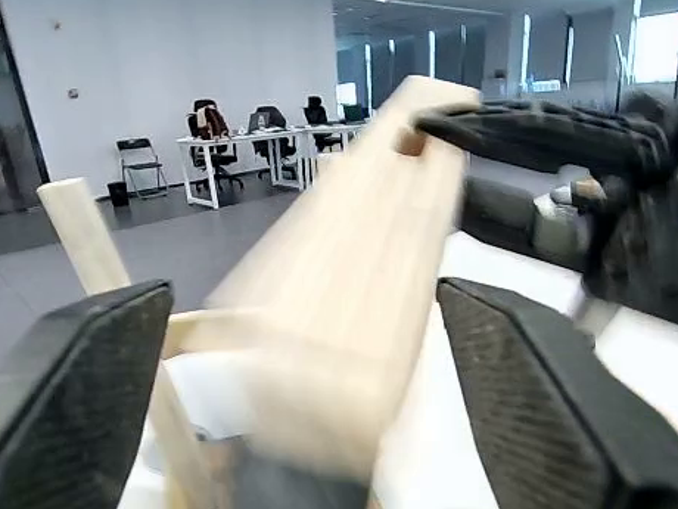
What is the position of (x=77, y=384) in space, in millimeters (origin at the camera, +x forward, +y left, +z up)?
(62, 37, -18)

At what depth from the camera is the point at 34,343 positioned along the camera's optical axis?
0.06 meters

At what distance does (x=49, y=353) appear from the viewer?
2.42 inches

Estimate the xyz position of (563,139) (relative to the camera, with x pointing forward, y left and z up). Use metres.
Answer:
(0.177, -0.087, 0.044)

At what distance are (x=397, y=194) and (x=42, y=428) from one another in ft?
0.42

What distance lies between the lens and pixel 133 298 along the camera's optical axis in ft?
0.27

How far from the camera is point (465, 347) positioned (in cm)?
8.6

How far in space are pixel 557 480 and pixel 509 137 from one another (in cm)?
14.7

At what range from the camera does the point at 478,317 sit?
0.08 metres

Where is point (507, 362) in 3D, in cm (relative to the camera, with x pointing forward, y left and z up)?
(6.9, -2.6, -1.7)

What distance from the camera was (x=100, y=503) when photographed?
66 mm

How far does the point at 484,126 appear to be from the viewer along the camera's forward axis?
0.580 ft

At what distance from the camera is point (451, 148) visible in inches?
6.92

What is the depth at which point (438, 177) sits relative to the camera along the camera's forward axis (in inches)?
6.55
